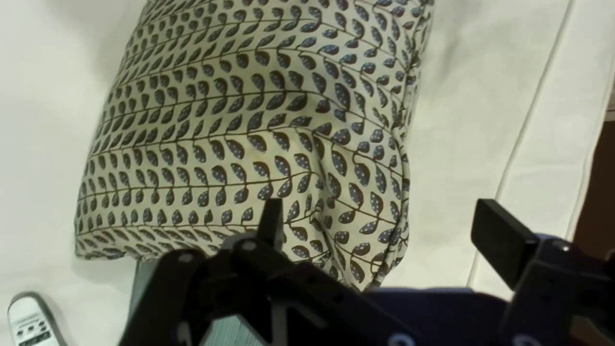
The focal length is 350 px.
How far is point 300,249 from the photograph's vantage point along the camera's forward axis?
331 mm

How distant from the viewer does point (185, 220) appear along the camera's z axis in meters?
0.351

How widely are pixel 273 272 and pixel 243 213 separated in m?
0.232

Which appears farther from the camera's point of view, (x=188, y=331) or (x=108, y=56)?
(x=108, y=56)

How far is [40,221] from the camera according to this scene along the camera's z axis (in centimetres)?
48.6

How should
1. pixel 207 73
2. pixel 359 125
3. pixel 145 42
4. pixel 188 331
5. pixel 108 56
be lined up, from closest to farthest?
1. pixel 188 331
2. pixel 359 125
3. pixel 207 73
4. pixel 145 42
5. pixel 108 56

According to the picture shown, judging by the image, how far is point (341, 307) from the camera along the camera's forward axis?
0.081 meters

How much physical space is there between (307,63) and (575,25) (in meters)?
0.313

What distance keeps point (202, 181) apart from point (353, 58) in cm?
18.0

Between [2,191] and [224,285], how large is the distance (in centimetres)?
51.0

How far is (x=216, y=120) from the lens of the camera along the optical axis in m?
0.322

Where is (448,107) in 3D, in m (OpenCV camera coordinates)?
(0.163, -0.078, 0.415)

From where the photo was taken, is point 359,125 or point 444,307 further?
point 359,125

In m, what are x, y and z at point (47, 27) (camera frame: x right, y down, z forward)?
(-0.328, -0.183, 0.441)

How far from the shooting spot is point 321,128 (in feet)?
0.945

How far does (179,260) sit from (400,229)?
231 millimetres

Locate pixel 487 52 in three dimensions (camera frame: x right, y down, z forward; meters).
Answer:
(0.205, -0.141, 0.406)

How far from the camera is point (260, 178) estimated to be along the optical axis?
1.028ft

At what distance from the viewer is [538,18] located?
1.286 ft

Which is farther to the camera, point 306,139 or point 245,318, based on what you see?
point 306,139

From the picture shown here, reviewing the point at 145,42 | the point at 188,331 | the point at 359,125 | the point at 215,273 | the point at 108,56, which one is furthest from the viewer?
the point at 108,56

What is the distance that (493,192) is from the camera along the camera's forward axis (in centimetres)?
40.6

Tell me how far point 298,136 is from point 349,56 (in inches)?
3.42
